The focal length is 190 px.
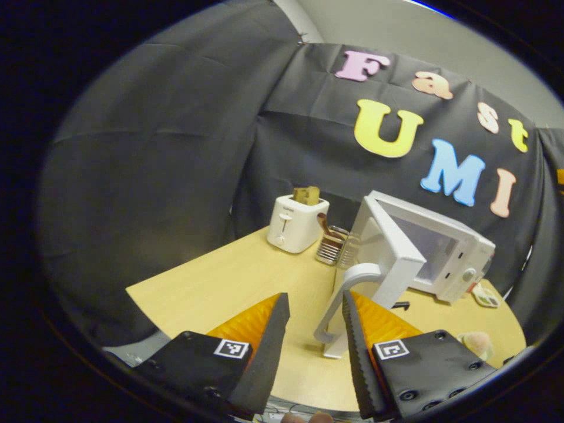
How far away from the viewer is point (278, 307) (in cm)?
11.2

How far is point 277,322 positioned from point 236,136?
933mm

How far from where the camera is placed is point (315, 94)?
842mm

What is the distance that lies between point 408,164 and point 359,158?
26.4cm

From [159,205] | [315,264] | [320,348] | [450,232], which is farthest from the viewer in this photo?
[159,205]

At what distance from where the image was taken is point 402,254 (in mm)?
137

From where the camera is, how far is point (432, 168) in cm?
71.0

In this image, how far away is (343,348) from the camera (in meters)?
0.20

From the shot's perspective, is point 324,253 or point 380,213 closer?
point 380,213

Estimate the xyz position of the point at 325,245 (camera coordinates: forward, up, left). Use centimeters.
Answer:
(56.7, -12.3, -13.5)

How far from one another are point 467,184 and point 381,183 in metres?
0.53

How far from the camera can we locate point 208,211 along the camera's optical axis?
87.9cm

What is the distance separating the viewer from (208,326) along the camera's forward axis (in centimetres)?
25.9

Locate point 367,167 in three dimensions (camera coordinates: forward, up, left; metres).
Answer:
(0.839, 0.256, -0.416)

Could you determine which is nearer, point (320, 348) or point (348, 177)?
point (320, 348)

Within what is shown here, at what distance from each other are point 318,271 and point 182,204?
2.075ft

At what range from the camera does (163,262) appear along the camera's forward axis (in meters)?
0.70

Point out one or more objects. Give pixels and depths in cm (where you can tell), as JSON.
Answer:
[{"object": "tabletop", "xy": [222, 281], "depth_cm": 40.0}, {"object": "small dish", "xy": [483, 295]}, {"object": "metal rack", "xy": [335, 246], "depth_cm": 55.2}, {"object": "white toaster", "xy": [296, 222], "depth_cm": 55.7}, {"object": "white microwave", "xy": [457, 258], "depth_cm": 35.3}]
